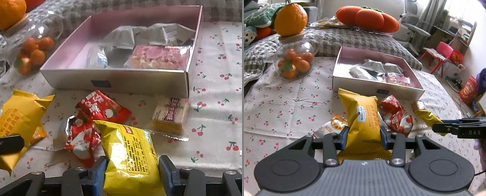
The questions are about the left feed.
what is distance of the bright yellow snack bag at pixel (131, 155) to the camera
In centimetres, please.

13.0cm

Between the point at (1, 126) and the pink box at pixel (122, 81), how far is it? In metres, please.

0.166m

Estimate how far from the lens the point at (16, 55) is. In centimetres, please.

42.9cm

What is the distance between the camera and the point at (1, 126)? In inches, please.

8.1in

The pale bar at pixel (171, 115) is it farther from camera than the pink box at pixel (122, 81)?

No

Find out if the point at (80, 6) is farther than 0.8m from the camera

No

